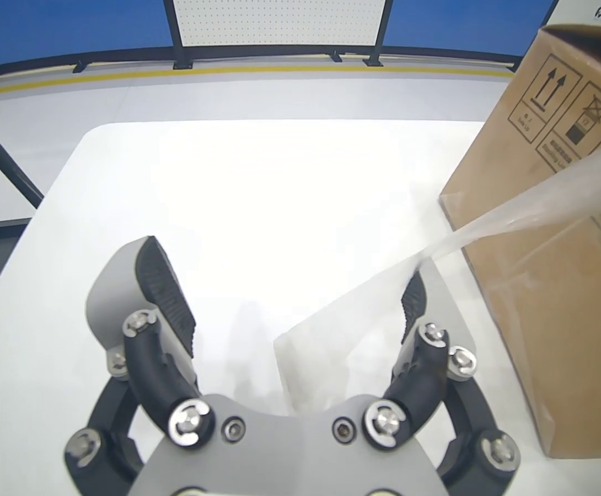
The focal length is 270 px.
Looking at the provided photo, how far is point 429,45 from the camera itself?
2.071 metres

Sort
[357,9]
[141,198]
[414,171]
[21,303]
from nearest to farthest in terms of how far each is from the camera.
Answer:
[21,303] → [141,198] → [414,171] → [357,9]

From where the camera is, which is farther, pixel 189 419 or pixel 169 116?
pixel 169 116

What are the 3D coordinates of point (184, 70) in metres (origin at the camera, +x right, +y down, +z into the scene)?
(-0.833, -1.281, 1.797)

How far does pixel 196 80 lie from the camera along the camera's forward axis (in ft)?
5.661

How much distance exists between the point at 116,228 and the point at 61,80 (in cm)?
233.1

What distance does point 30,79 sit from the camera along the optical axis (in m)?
1.620

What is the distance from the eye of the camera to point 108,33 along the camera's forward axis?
159.5 cm

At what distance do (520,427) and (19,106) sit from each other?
8.213ft

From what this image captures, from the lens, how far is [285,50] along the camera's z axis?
1922 millimetres

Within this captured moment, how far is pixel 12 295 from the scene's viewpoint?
7.67 inches

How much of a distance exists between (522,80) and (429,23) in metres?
2.529

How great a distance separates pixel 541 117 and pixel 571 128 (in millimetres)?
26

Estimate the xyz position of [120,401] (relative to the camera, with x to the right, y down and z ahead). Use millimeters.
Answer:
(-55, 47, 76)

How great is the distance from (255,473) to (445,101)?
2.294 meters

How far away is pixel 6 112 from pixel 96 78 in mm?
580

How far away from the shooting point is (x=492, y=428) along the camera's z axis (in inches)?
2.86

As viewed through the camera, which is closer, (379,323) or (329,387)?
(329,387)

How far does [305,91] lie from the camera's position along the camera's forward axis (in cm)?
173.0

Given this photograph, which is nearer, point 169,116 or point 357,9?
point 169,116

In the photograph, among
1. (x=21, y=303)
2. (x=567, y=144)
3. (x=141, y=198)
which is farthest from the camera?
(x=141, y=198)

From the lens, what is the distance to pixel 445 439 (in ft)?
0.544

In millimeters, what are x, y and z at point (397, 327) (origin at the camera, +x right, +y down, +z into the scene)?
(76, 62, 208)
